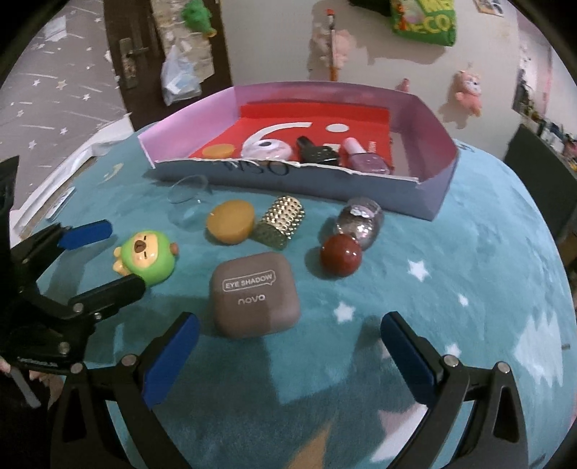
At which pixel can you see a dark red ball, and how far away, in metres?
[341, 255], 0.124 metres

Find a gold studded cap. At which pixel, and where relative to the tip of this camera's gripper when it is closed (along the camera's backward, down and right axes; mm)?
(283,221), offset (-13, -55, -5)

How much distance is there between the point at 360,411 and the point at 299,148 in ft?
0.80

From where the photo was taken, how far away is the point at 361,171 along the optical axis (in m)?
0.18

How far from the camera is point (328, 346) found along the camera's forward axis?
4.34 inches

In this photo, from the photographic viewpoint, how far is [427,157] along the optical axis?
18.5cm

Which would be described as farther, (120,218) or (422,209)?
(120,218)

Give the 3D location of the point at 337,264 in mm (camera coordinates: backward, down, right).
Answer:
(-125, 8, 28)

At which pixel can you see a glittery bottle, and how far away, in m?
[361, 218], 0.132 m

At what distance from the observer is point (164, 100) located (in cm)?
73.6

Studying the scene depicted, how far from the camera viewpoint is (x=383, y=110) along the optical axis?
0.26 m

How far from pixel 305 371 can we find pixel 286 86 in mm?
379

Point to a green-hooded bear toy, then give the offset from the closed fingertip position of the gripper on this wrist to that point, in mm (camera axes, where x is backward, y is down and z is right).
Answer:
(146,258), offset (4, -31, -96)

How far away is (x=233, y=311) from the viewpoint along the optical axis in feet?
0.36

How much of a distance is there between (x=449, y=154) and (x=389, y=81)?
116.2 centimetres

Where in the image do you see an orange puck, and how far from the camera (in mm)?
[231, 221], 154 mm

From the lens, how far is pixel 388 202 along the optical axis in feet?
0.52

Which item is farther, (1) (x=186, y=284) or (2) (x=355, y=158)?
(2) (x=355, y=158)

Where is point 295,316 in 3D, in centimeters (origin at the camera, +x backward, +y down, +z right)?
(-10.9, 3.3, 0.3)

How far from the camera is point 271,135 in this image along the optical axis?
28.4cm

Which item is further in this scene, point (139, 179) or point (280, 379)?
point (139, 179)

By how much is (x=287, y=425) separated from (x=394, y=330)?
0.231ft

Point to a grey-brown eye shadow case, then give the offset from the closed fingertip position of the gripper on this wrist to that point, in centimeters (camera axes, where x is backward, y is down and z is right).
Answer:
[254,294], offset (1.4, -1.3, -1.9)
